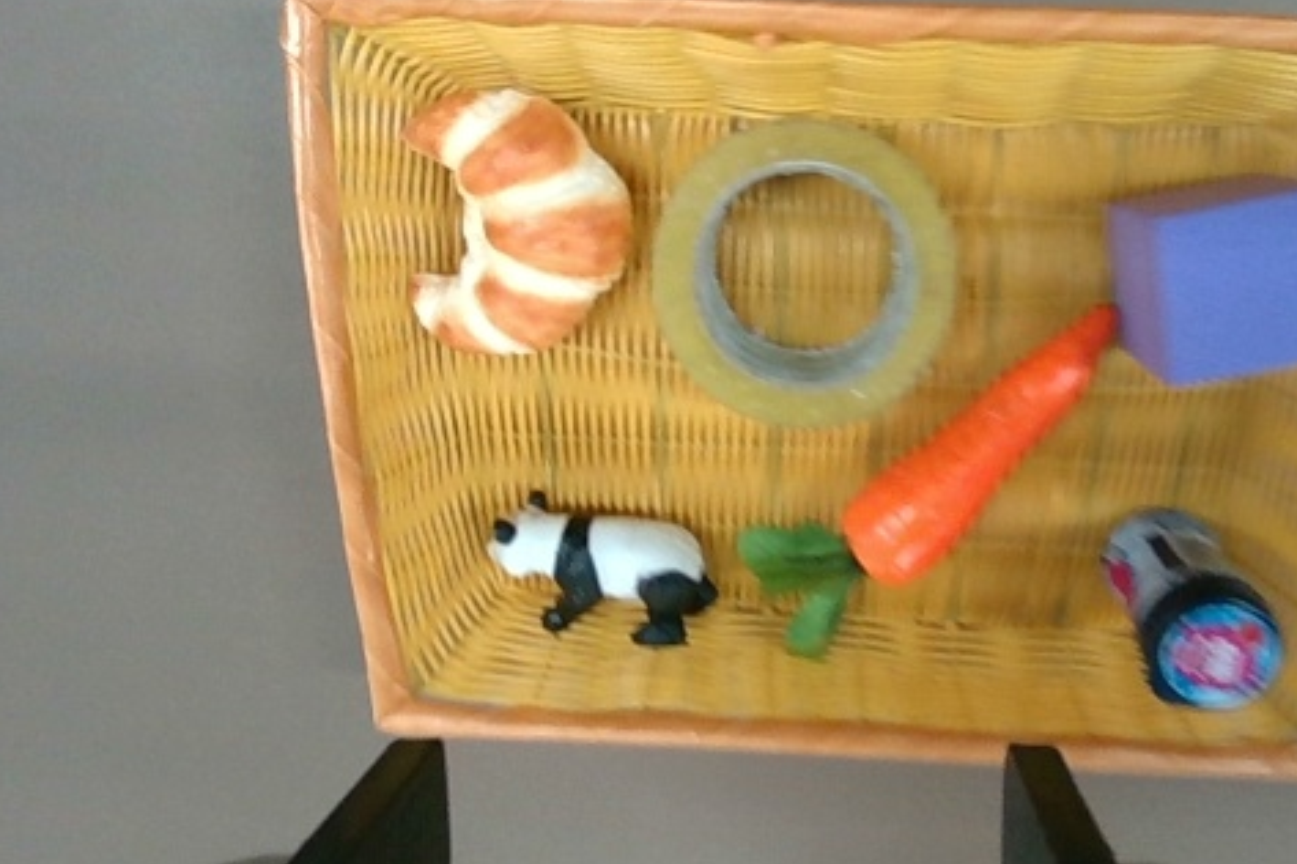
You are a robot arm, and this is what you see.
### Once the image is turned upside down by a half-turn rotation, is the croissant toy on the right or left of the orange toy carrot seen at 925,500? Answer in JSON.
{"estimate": "right"}

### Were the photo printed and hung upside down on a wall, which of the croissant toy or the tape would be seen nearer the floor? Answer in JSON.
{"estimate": "the croissant toy"}

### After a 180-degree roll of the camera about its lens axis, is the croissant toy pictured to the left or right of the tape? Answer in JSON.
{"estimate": "right"}

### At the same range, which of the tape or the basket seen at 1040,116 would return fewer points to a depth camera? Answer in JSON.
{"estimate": "the tape"}

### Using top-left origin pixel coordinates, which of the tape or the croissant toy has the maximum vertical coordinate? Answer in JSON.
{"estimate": "the tape"}

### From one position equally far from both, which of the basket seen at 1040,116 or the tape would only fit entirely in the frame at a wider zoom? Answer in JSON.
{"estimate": "the basket"}

